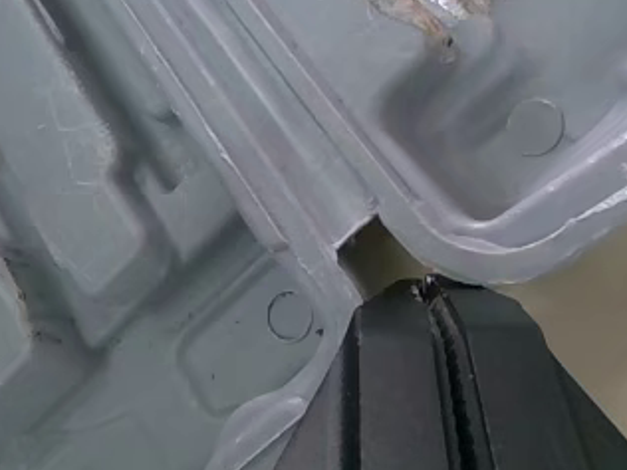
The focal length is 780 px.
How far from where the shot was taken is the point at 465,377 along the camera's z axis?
72 mm

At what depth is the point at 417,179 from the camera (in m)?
0.101

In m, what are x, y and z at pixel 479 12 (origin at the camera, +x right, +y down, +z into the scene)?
(0.024, -0.032, 0.112)

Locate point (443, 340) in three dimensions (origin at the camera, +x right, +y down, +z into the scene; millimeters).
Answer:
(13, 11, 81)

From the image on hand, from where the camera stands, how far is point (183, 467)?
129 millimetres

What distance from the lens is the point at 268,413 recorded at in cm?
10.4

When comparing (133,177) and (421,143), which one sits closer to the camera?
(421,143)

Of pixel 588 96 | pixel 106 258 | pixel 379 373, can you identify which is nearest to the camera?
pixel 379 373

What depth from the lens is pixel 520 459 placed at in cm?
6.3

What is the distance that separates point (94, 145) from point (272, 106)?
0.118 feet

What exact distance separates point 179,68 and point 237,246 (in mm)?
30

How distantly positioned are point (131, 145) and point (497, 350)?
77 millimetres

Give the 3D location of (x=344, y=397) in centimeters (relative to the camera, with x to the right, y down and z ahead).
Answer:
(0.3, 1.5, 7.1)

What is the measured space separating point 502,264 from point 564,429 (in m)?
0.027

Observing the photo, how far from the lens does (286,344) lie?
121mm

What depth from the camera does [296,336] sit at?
0.396ft

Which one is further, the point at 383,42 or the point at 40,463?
the point at 40,463

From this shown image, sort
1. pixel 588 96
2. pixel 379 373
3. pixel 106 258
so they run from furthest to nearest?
pixel 106 258
pixel 588 96
pixel 379 373

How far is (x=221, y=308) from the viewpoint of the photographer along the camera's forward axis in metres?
0.128

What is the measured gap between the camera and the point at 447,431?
2.63 inches

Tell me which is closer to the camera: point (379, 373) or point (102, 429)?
point (379, 373)

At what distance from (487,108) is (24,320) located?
8.3 cm

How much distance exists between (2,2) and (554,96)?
0.098 meters
